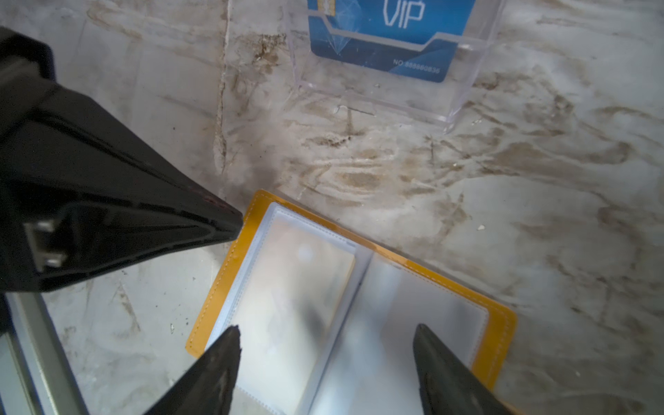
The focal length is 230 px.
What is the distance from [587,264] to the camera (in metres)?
0.119

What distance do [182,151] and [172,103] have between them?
4.0 cm

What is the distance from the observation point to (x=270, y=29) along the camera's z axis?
17.5 cm

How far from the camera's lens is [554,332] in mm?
117

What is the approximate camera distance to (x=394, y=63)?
0.140 metres

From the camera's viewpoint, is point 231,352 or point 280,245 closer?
point 231,352

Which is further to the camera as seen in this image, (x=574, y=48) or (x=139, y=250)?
(x=574, y=48)

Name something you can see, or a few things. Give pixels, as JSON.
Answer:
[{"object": "clear stand", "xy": [467, 90]}]

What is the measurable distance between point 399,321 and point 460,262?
0.150ft

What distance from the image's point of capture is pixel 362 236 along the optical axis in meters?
0.141

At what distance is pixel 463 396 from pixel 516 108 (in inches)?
5.73

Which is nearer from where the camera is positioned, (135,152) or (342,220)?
(135,152)

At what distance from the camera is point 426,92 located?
14.3 cm

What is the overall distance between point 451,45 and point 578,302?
0.138 m

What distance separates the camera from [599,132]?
0.126m

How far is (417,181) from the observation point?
140 millimetres

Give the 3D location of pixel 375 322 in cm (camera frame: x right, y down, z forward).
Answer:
(2.6, 5.9, 12.5)

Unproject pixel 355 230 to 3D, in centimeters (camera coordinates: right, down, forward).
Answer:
(1.7, 1.5, 14.2)
